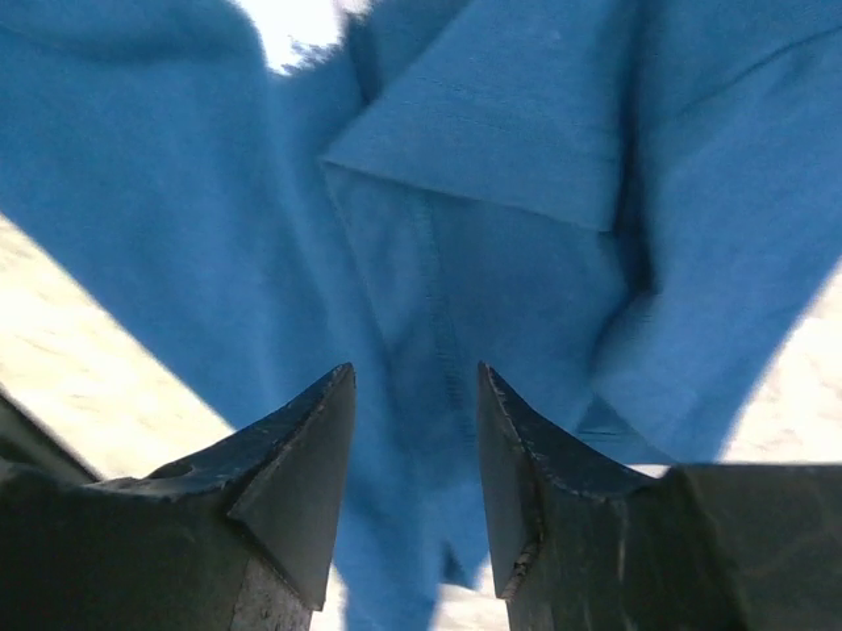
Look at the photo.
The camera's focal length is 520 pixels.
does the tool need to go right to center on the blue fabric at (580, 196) Yep.
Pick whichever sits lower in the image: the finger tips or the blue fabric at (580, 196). The finger tips.
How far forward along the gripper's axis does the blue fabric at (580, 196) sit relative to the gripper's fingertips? ~3.5 centimeters.
